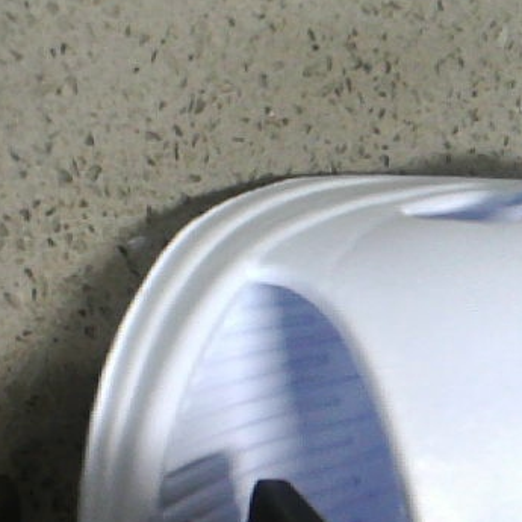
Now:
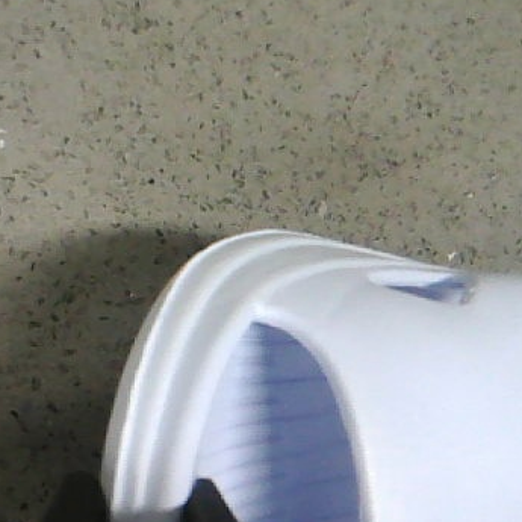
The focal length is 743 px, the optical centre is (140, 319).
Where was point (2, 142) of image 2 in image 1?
out of view
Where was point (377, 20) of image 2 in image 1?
out of view
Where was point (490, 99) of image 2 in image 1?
out of view
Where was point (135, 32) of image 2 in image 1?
out of view
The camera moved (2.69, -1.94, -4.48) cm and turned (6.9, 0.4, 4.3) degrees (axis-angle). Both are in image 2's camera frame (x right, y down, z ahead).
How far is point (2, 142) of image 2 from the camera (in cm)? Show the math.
In image 1: out of view, so can't triangulate
Estimated depth ≈ 19.7 cm
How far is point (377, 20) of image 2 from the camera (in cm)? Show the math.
In image 1: out of view, so can't triangulate
Estimated depth ≈ 27.1 cm
